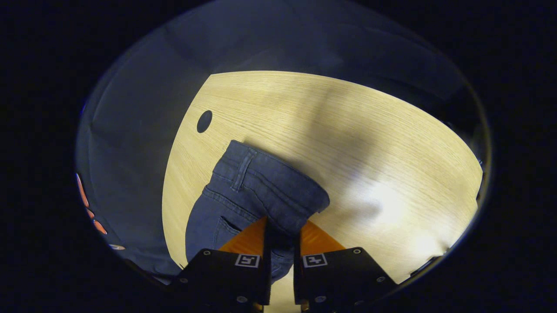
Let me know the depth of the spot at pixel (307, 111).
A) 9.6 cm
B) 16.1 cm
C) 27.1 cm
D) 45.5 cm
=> B)
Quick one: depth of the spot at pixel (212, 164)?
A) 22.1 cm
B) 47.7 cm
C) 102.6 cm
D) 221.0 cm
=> A)
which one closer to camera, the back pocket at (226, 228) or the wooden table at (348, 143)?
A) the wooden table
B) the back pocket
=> A)
